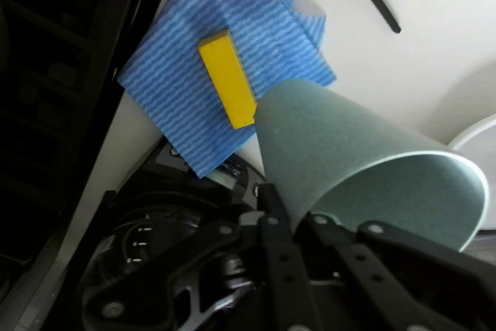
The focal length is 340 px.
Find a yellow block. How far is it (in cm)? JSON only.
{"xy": [215, 47], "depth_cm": 27.7}
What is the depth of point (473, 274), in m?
0.096
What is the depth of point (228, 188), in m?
0.349
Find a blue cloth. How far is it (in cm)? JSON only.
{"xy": [164, 78], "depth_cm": 31.9}
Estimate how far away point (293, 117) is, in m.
0.176
